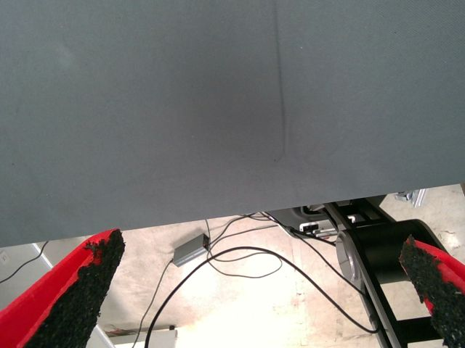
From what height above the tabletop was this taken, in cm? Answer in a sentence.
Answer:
The camera is at 25.1 centimeters.
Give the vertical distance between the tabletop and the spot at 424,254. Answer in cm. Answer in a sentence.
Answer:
It's 19.4 centimeters up.
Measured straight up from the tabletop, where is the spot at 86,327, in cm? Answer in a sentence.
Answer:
Its height is 20.8 centimeters.
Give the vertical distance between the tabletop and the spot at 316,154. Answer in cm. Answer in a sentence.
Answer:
It's 0.0 centimeters up.
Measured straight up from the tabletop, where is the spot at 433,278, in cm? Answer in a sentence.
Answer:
It's 20.1 centimeters up.
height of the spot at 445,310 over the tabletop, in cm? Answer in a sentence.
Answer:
Its height is 20.9 centimeters.
